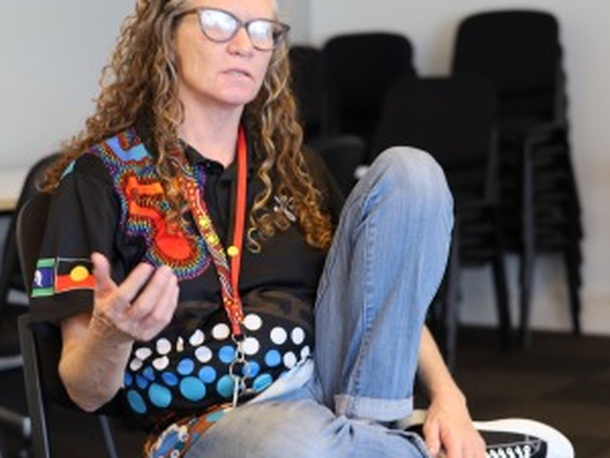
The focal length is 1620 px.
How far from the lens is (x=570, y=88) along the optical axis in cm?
639

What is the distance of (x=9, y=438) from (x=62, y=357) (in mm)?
2518

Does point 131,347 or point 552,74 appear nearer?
point 131,347

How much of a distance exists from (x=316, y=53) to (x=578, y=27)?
103 centimetres

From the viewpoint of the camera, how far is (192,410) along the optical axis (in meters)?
1.93

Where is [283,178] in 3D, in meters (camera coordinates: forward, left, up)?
(2.08, 0.03, 0.07)

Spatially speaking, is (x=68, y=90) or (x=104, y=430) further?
(x=68, y=90)

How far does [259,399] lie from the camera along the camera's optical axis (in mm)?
1900

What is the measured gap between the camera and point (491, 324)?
6596 mm

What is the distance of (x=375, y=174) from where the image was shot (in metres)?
1.86

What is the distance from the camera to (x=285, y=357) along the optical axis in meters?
1.94

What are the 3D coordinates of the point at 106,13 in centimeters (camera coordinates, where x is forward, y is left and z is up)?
(581, 71, 77)

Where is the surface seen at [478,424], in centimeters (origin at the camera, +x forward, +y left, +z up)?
(201, -22, -24)

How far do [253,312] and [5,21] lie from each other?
3.61 m

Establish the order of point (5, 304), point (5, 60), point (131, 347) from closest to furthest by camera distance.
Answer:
point (131, 347), point (5, 304), point (5, 60)

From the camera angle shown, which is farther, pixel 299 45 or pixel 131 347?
pixel 299 45

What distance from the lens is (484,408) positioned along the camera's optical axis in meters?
4.79

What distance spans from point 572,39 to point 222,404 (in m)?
4.67

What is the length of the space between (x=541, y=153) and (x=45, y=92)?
1.85 metres

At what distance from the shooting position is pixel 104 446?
4.27 metres

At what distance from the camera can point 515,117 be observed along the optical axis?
6.25m

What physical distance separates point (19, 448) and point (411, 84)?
2275 mm

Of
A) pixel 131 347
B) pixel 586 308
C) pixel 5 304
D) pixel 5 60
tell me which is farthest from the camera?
pixel 586 308
